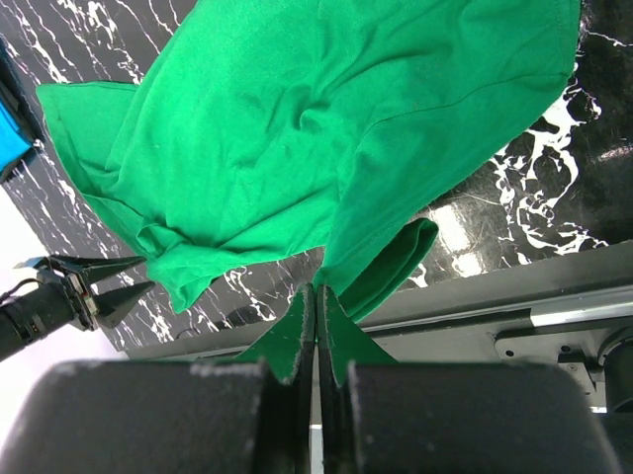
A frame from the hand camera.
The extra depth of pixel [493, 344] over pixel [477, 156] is nine centimetres.
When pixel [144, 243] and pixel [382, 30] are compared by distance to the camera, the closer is pixel [382, 30].
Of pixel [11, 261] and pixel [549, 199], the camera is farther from pixel [11, 261].
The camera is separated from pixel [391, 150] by twenty-three centimetres.
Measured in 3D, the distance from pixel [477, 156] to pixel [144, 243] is forty-two centimetres.
